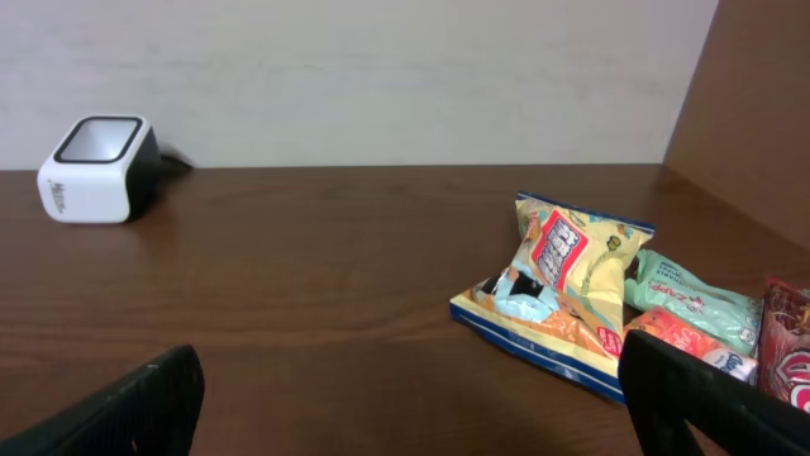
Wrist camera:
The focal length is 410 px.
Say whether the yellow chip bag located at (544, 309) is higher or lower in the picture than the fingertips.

higher

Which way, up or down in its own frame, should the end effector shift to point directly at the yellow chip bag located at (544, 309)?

down

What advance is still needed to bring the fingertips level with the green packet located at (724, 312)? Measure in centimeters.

19.3 cm

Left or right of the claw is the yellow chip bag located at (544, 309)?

right

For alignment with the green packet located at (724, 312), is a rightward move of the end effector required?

yes

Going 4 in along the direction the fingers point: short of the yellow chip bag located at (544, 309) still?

yes

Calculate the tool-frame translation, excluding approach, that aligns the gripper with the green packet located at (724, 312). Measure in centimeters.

25.4 cm right, 12.3 cm down

